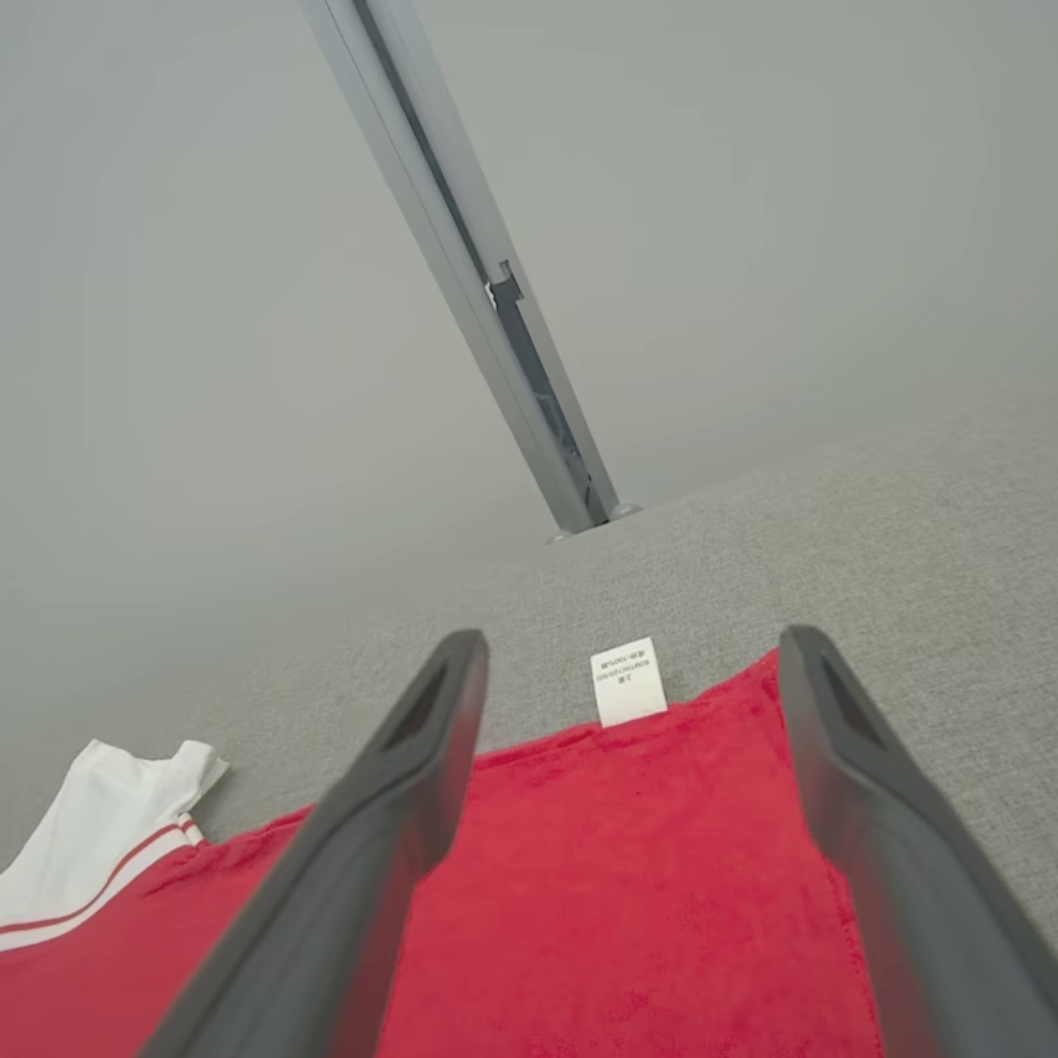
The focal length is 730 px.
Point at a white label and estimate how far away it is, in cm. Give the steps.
Pixel: (628, 682)
Edge pixels: (618, 647), (635, 717)
Size in the image = √((635 − 618)² + (717 − 647)²) = 72 px
Real size ≈ 2.8 cm
Distance from the camera = focal length × real size / size in the image = 730 × 2.8 / 72 = 28.4 cm
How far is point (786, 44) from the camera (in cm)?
54.9
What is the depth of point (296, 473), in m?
0.711
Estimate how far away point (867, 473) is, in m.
0.387
